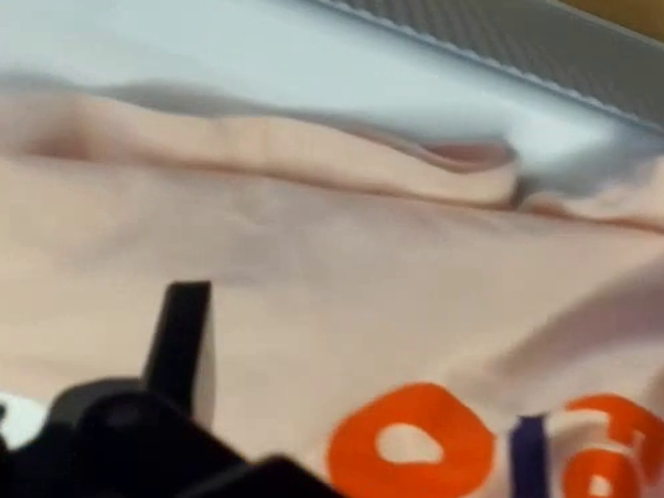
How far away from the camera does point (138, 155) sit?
0.848ft

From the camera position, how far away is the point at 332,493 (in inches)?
3.73

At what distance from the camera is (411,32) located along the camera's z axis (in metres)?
0.261

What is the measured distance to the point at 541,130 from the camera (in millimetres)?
266

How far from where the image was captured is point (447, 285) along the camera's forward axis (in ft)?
0.790

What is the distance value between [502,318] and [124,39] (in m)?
0.118

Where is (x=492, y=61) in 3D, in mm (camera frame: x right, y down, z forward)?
(43, -51, 266)

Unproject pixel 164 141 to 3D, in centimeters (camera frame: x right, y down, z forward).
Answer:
(-4.4, -2.8, 25.7)

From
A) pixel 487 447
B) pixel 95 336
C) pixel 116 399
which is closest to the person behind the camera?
pixel 116 399

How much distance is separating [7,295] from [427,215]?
114 mm

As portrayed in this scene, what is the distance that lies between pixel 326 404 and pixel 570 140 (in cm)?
9.7

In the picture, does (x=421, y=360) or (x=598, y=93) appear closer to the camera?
(x=421, y=360)

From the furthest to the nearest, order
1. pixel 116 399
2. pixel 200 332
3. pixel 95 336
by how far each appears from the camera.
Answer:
1. pixel 95 336
2. pixel 200 332
3. pixel 116 399

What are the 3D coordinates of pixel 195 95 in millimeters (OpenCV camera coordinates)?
(-36, -40, 256)

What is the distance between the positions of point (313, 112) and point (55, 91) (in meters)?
0.068

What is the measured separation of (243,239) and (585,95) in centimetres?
10.3

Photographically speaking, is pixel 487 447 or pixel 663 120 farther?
pixel 663 120

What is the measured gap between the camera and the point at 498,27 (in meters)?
0.310

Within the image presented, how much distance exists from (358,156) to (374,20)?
37 mm

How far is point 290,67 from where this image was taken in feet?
0.834

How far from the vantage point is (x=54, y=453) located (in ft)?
0.375

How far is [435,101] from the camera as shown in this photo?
0.855 feet

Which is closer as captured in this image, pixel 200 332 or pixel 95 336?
pixel 200 332
